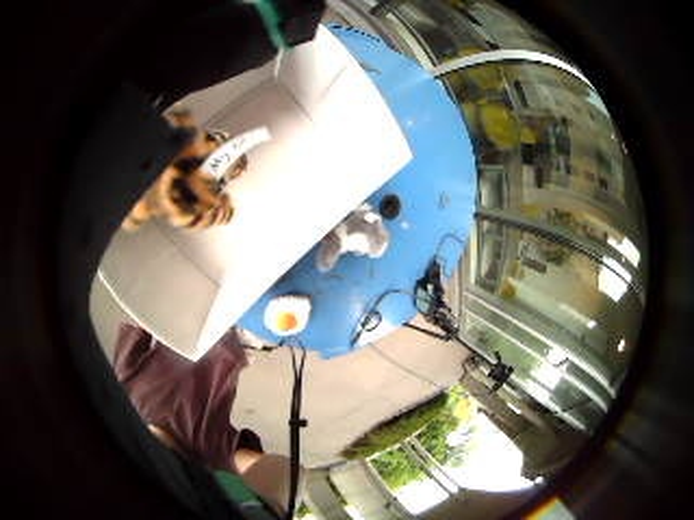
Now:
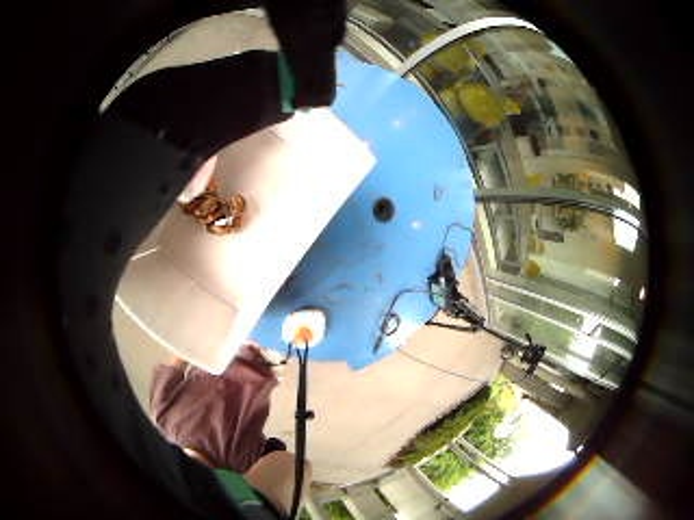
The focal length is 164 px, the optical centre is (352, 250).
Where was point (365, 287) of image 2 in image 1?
[355, 281]
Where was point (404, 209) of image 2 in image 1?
[409, 210]
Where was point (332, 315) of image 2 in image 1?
[318, 304]
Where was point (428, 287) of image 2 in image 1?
[414, 290]
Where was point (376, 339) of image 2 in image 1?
[355, 333]
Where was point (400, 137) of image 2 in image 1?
[421, 138]
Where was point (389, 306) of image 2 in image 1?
[373, 303]
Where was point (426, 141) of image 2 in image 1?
[443, 149]
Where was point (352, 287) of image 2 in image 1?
[342, 279]
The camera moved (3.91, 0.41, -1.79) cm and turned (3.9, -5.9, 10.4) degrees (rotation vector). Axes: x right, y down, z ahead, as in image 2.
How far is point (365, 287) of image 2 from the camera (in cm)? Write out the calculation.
In image 1: (355, 281)
Lens distortion: small
Without the rotation = (355, 281) rotated by (-3.9, 5.9, -10.4) degrees = (379, 290)
Shift in x = 379 - 365 = 14 px
Pixels from centre = 379 - 352 = 27 px
Depth = (focal length * move right - pixels from centre * move ahead) / shift = (164 * 3.91 - 27 * (-1.79)) / 14 = (641.24 - (-48.33)) / 14 = 689.57 / 14 = 49.3 cm
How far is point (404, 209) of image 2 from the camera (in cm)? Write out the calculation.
In image 1: (409, 210)
Lens distortion: small
Without the rotation = (409, 210) rotated by (-3.9, 5.9, -10.4) degrees = (420, 209)
Shift in x = 420 - 404 = 16 px
Pixels from centre = 420 - 352 = 68 px
Depth = (focal length * move right - pixels from centre * move ahead) / shift = (164 * 3.91 - 68 * (-1.79)) / 16 = (641.24 - (-121.72)) / 16 = 762.96 / 16 = 47.7 cm
